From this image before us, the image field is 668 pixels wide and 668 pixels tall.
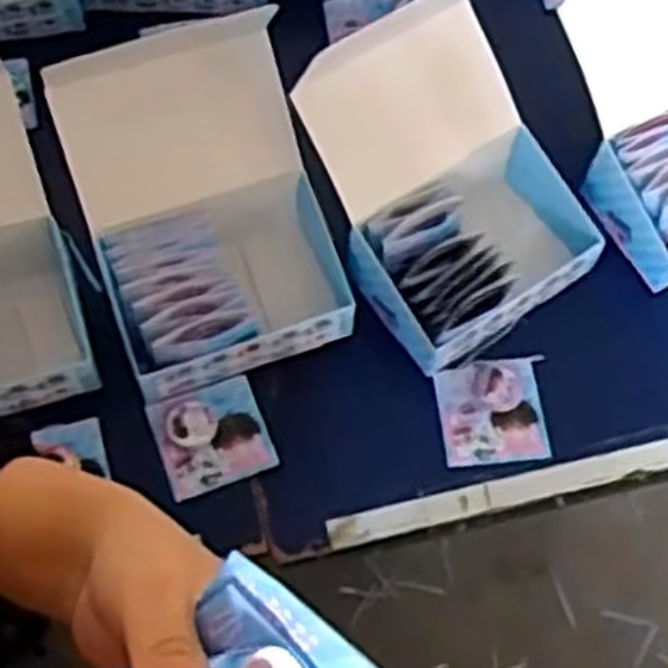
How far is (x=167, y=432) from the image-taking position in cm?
68.1

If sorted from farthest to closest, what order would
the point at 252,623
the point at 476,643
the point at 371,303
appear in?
1. the point at 476,643
2. the point at 371,303
3. the point at 252,623

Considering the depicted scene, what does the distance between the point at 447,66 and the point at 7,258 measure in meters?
0.318

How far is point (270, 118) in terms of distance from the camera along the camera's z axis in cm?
66.8

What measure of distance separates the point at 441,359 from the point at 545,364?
0.077 meters

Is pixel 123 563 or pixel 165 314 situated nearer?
pixel 123 563

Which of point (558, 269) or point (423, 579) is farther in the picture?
point (423, 579)

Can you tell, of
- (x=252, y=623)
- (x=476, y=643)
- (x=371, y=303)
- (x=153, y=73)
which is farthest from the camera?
(x=476, y=643)

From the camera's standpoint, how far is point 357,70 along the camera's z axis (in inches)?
26.06

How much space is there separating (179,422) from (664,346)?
0.341 metres

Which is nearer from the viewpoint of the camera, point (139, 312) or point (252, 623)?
point (252, 623)

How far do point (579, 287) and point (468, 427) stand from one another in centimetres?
14.3

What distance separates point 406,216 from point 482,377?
4.73 inches

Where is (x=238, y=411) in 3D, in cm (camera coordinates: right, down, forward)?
(-6.2, 4.9, 68.5)

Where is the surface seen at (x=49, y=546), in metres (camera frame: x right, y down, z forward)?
(-0.095, 0.071, 0.355)

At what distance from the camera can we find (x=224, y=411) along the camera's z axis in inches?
26.98

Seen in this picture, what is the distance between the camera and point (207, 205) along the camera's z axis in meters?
0.681

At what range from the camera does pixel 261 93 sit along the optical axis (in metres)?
0.660

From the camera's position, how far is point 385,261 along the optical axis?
69.2 centimetres

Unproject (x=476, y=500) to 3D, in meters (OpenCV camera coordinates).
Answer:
(0.092, 0.107, 0.683)

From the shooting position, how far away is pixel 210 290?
0.653 meters

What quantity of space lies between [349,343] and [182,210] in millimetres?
145

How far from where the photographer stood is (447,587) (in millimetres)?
1406
